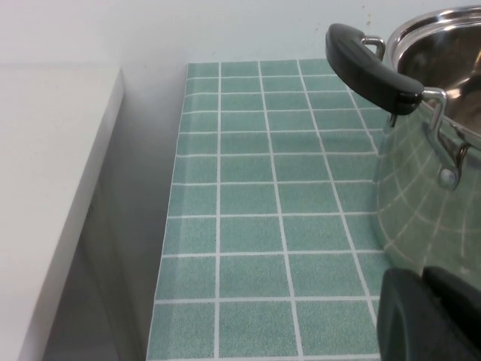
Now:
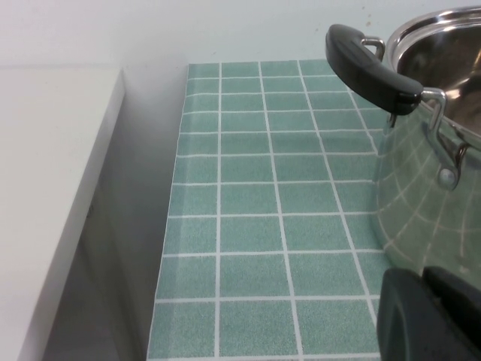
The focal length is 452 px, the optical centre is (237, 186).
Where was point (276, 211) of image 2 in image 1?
[275, 211]
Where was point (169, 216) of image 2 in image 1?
[168, 217]
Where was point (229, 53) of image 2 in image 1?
[229, 52]
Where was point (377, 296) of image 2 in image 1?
[377, 297]
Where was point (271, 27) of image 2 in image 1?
[271, 26]
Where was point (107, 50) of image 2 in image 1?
[106, 49]
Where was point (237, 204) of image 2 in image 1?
[237, 205]
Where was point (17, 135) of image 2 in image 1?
[16, 135]
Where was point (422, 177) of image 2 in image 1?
[423, 177]
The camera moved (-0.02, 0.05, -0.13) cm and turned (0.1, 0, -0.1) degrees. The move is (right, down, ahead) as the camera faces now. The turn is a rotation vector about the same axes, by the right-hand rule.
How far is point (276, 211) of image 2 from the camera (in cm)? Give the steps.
Same point in image 1: (275, 211)
Lens distortion: small
Without the rotation = (275, 211) rotated by (-0.1, 0, 0.1) degrees = (275, 212)
Parallax in x = 275 - 276 = -1 px, too small to triangulate
Estimated depth ≈ 35.4 cm
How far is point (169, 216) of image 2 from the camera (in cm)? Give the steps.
Same point in image 1: (168, 217)
Lens distortion: small
Without the rotation = (168, 217) rotated by (-0.1, 0, 0.1) degrees = (168, 218)
Parallax in y = 218 - 216 = 2 px, too small to triangulate
Estimated depth ≈ 34.9 cm
